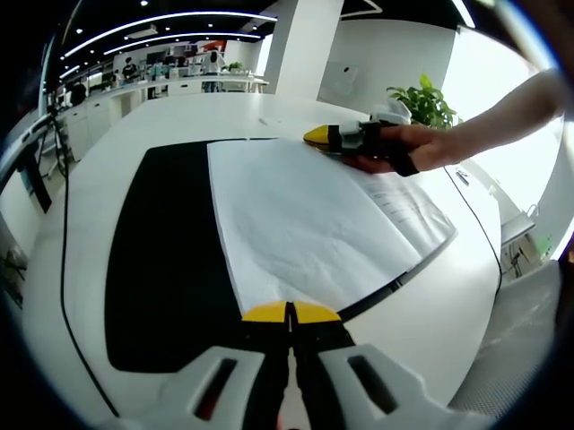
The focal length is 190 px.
Quick one: the spot at <415, 217> or the spot at <341, 249>, which is farther out from the camera?
=> the spot at <415, 217>
From the camera, how far is the blank page @ <296, 216>? Report lengths in m.
=> 0.190 m
Guess how far the spot at <244, 220> is from the lens. Report lengths in m.
=> 0.174 m
How far from the camera would you say the spot at <446, 183> is? Report lengths in m.
=> 0.469 m
